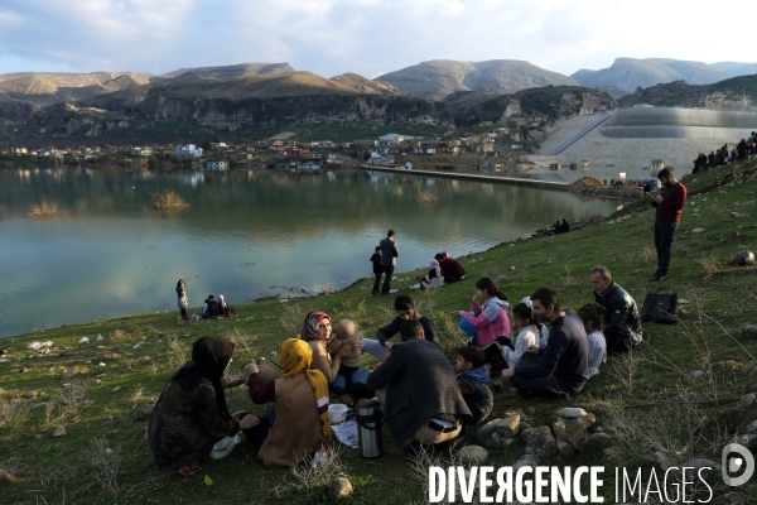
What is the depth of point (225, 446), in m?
4.371
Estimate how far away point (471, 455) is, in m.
3.667
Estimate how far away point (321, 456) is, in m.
3.897
